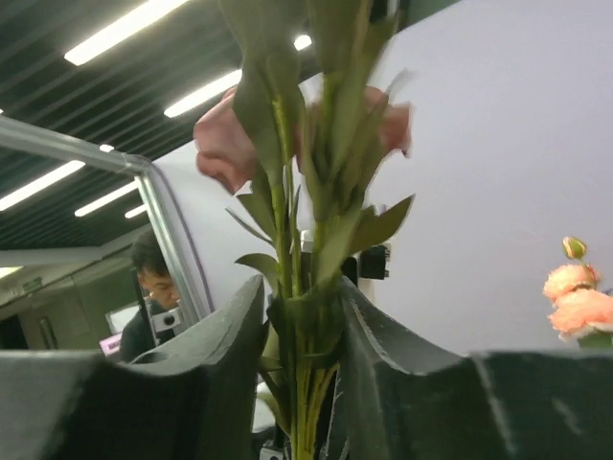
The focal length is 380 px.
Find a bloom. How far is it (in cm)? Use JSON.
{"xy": [567, 278], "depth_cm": 49.4}
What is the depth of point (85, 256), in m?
3.961
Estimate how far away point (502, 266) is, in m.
0.704
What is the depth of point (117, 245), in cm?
388.9
